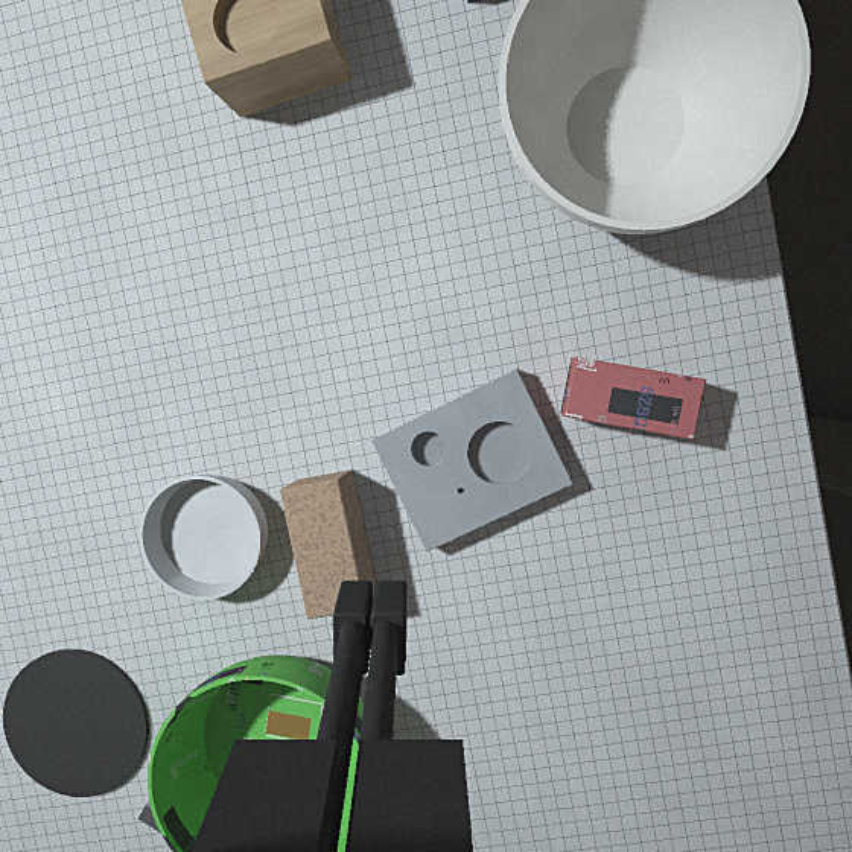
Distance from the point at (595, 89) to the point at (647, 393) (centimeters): 17.7 cm
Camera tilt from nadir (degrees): 8°
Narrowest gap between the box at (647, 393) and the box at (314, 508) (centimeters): 13.2 cm
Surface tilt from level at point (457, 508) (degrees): 0°
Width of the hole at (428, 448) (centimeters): 2.1 cm
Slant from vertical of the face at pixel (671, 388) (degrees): 90°
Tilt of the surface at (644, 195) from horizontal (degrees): 45°
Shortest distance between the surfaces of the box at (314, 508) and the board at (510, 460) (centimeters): 2.2 cm
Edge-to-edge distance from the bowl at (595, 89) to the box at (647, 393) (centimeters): 6.9 cm
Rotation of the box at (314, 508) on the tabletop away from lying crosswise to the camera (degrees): 79°
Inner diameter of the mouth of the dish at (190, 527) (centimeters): 7.3 cm
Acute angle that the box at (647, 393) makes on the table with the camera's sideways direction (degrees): 10°
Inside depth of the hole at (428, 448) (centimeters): 1.0 cm
